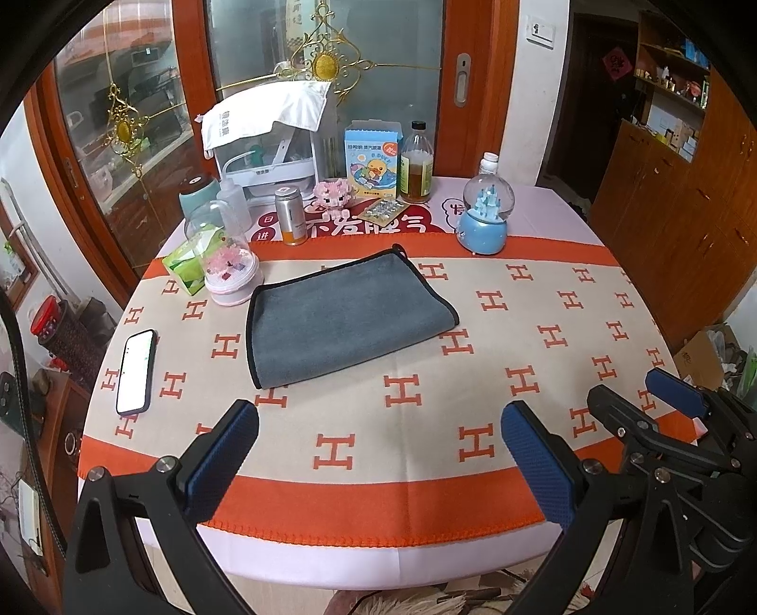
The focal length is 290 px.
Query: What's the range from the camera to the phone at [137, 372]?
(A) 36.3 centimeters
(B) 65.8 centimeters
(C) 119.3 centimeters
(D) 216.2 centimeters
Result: A
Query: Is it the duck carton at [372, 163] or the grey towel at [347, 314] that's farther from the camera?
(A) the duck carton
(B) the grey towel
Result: A
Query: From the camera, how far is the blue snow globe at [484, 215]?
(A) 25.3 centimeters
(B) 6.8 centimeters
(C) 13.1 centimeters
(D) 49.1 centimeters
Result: D
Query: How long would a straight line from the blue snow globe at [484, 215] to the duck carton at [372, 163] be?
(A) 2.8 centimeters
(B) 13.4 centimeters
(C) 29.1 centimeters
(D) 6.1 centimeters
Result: C
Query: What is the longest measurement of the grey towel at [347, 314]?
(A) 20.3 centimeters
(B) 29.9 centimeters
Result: B
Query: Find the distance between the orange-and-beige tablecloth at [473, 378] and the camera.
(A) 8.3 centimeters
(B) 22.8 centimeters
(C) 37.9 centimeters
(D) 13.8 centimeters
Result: C
